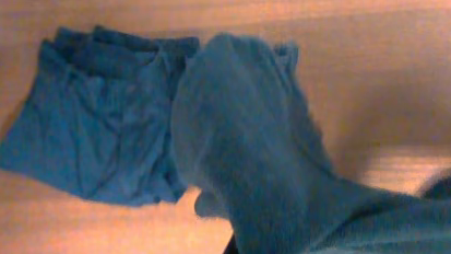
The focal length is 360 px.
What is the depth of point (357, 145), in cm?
53.1
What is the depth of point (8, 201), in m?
0.54
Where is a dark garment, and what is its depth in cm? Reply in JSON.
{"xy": [86, 142], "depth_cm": 51.3}
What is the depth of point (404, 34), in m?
0.58
